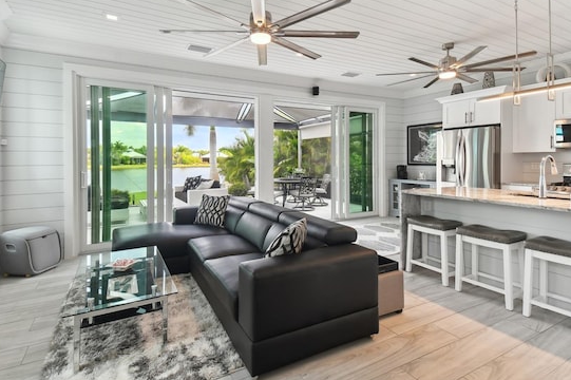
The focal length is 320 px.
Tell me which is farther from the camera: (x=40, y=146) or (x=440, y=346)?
(x=40, y=146)

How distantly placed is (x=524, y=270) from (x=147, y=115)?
489cm

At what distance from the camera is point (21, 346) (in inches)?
92.0

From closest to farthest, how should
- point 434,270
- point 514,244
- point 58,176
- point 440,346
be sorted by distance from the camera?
point 440,346, point 514,244, point 434,270, point 58,176

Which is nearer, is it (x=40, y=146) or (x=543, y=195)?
(x=543, y=195)

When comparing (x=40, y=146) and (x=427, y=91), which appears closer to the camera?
(x=40, y=146)

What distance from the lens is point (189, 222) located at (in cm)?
433

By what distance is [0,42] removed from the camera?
148 inches

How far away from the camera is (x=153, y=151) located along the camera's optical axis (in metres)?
4.80

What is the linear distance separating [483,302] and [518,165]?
336cm

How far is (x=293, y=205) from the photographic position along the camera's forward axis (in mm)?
9042

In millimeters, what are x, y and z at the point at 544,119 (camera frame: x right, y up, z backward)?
(3878, 1058, -4783)

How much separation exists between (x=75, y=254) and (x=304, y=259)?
3.72m

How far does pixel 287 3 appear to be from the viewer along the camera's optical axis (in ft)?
10.3

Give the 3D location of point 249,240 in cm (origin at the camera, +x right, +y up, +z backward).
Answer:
(-38, -52, -344)

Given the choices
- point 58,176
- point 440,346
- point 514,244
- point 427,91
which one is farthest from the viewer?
point 427,91

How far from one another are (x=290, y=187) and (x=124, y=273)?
7220 millimetres

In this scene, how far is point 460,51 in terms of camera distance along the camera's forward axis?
14.9 ft

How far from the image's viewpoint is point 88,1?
310cm

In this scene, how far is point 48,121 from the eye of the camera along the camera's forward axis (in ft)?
13.5

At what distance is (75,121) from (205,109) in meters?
5.33

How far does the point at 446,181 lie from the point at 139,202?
531 cm

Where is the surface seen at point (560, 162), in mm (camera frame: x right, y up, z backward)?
(4181, 431, -4869)
